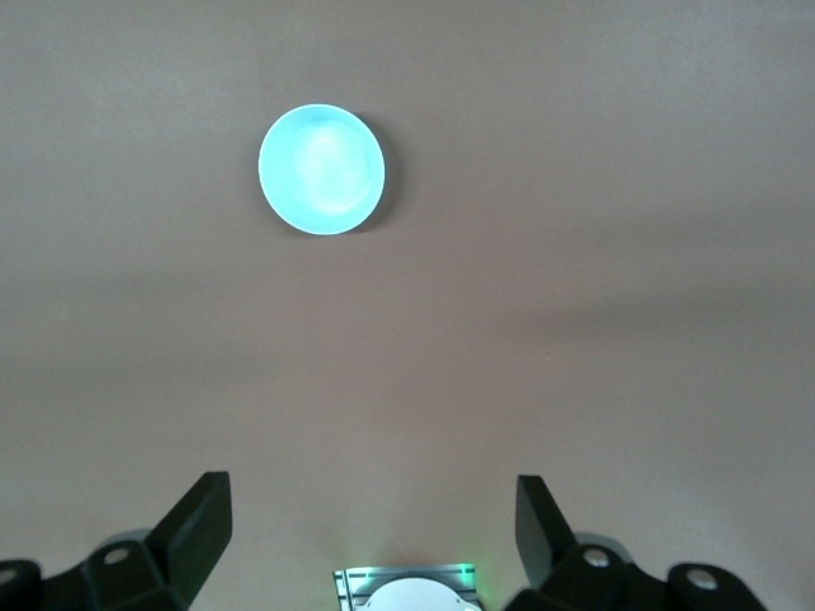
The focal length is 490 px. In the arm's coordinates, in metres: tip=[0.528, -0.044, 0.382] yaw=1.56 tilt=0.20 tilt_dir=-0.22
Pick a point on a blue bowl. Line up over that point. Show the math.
Blue bowl: pixel (321, 164)
Going straight down, the gripper lands at: (411, 253)
Offset right in the picture ≈ -0.091 m
Offset up in the picture ≈ 0.093 m
Picture right, in the arm's axes = (cos(yaw), sin(yaw)) = (cos(1.56), sin(1.56)) = (0.011, 1.000)
Picture up, in the arm's axes = (-sin(yaw), cos(yaw)) = (-1.000, 0.011)
Move = offset right · picture right + offset up · picture up = -0.091 · (0.011, 1.000) + 0.093 · (-1.000, 0.011) = (-0.094, -0.090) m
Goal = tip + move = (0.528, -0.044) + (-0.094, -0.090) = (0.434, -0.134) m
Length of the move = √((-0.094)² + (-0.090)²) = 0.130 m
Lined up to begin with (within 0.02 m)? 0.130 ≥ 0.02, so no
